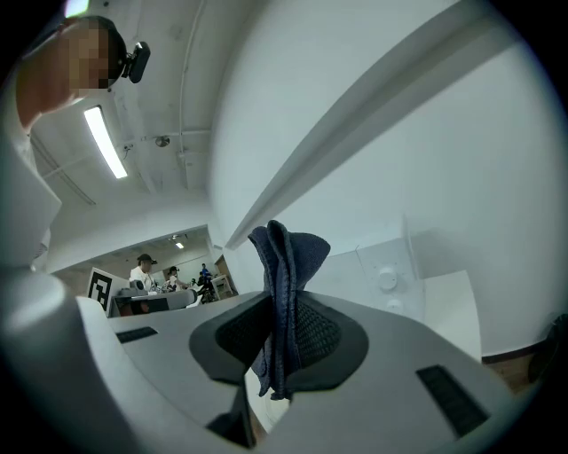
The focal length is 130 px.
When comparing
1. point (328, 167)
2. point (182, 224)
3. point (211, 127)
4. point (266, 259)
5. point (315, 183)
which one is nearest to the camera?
point (266, 259)

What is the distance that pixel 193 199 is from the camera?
2876 millimetres

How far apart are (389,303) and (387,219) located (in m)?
0.422

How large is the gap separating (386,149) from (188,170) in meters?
3.118

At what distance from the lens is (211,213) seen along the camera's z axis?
3.014m

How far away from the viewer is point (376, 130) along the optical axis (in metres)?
0.437

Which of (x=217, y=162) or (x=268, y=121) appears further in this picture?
(x=217, y=162)

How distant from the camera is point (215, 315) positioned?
0.066 m

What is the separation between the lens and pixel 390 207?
19.17 inches

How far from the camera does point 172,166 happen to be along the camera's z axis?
86.34 inches

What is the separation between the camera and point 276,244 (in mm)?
95

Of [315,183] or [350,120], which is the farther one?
[315,183]

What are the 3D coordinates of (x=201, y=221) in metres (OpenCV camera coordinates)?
(-1.863, -0.077, 2.837)

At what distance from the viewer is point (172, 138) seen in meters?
1.614

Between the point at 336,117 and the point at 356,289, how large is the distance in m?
0.660

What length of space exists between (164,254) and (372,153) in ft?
24.329

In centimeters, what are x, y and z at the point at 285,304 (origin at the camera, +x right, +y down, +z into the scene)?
(0.2, 5.4, 8.3)

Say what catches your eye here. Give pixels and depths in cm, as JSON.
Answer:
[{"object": "dark blue cloth", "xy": [284, 257], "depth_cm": 9.4}]
